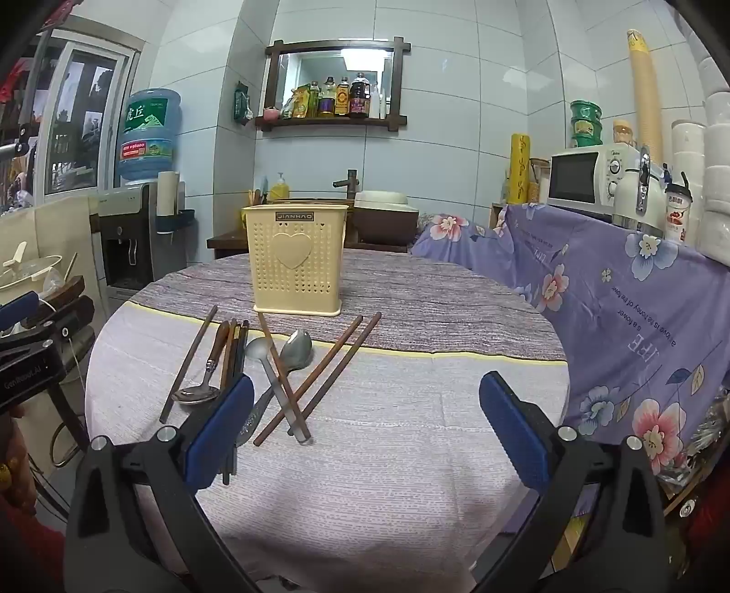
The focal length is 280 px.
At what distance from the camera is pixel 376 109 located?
1.14m

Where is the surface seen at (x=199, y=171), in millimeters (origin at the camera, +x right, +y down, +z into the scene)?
(-705, -523, 955)

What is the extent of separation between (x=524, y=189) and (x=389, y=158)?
68.3 cm

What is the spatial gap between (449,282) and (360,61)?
134.0cm

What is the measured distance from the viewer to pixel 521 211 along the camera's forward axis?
102.4cm

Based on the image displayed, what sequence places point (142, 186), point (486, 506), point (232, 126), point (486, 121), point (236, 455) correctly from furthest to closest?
point (486, 121), point (232, 126), point (142, 186), point (236, 455), point (486, 506)

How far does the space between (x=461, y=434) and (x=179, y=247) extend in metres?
1.25

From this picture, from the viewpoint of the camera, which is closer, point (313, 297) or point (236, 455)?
point (236, 455)

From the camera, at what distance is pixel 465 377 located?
10.83 inches

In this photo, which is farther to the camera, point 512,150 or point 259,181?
point 259,181

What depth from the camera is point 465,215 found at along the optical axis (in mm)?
1380

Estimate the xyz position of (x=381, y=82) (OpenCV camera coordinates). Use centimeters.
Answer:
(8.3, -110.4, 115.6)

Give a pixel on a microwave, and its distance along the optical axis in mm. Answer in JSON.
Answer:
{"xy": [589, 176], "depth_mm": 664}

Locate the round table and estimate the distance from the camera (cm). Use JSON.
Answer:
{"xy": [402, 456], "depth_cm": 18.2}

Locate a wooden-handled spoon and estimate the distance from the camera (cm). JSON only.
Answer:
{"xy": [196, 392], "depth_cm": 21.9}

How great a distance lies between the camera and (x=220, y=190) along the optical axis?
3.416 ft

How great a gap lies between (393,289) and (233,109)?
1140 mm

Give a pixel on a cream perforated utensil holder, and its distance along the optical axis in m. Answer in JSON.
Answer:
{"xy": [297, 260], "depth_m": 0.375}

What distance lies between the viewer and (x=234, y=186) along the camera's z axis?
116.3 cm

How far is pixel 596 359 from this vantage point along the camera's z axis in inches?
19.30

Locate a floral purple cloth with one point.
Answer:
(639, 319)

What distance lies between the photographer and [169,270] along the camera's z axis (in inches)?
37.94
